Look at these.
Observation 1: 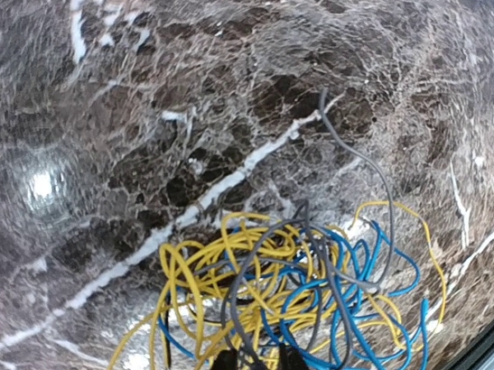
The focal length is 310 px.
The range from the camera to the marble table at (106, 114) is 12.5 centimetres.
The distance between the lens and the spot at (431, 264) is 18.2 centimetres.
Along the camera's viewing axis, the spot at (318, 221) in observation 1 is 15.5 centimetres out.
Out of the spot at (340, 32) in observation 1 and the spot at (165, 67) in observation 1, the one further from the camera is the spot at (340, 32) in observation 1.
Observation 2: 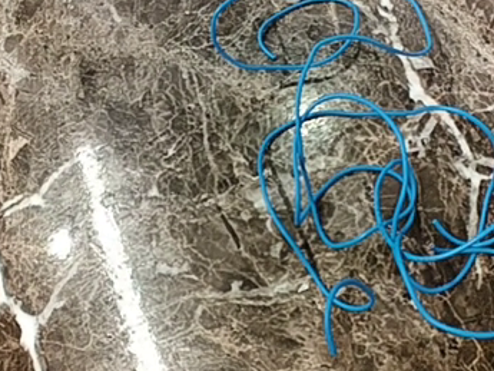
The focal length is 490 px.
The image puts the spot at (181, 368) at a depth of 19.5 centimetres.
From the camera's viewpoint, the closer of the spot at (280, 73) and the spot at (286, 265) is the spot at (286, 265).
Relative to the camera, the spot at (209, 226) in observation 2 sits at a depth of 21.3 centimetres.
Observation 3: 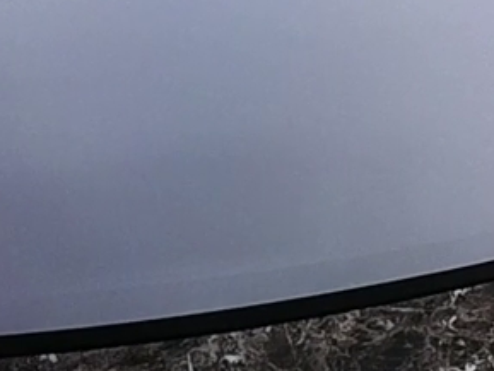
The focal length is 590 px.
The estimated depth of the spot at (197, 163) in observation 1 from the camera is 13.7 centimetres.
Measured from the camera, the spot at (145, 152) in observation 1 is 13.1 centimetres away.
